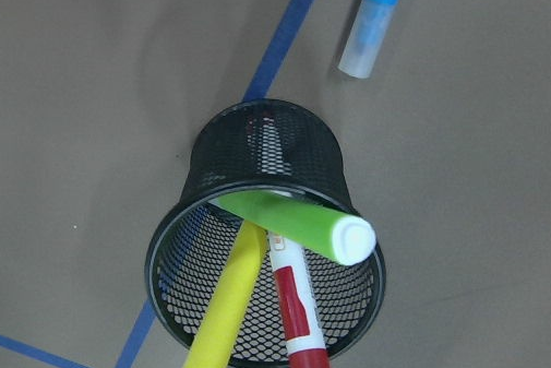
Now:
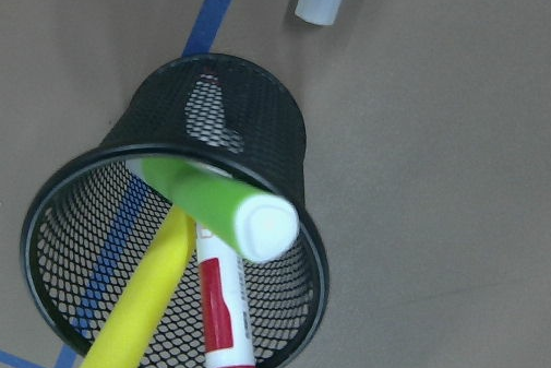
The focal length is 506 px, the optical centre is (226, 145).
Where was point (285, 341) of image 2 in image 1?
[347, 330]
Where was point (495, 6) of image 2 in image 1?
[497, 60]
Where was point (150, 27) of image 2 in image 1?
[216, 78]
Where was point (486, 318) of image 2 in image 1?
[492, 315]
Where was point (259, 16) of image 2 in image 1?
[307, 69]
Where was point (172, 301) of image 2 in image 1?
[250, 302]
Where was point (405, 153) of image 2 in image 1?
[425, 178]
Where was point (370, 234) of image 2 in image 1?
[395, 246]
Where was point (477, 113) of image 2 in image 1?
[483, 144]
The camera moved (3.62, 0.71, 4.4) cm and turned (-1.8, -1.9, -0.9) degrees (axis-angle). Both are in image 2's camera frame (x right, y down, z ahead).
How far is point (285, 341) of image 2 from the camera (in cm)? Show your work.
In image 1: (347, 330)
Lens distortion: small
With the camera's turn undone = (347, 330) rotated by (1.8, 1.9, 0.9) degrees = (361, 316)
Shift in x = 361 - 285 = 76 px
Pixels from centre = 361 - 226 = 135 px
Depth = (focal length · move right - pixels from centre · move ahead) / shift = (506 · 3.62 - 135 · 4.4) / 76 = (1831.72 - 594) / 76 = 1237.72 / 76 = 16.3 cm
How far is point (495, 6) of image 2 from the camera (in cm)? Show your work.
In image 1: (497, 60)
Lens distortion: small
With the camera's turn undone = (497, 60) rotated by (1.8, 1.9, 0.9) degrees = (522, 46)
Shift in y = 46 - 6 = 40 px
Pixels from centre = 46 - 145 = -99 px
Depth = (focal length · move down - pixels from centre · move ahead) / shift = (506 · 0.71 - (-99) · 4.4) / 40 = (359.26 - (-435.6)) / 40 = 794.86 / 40 = 19.9 cm
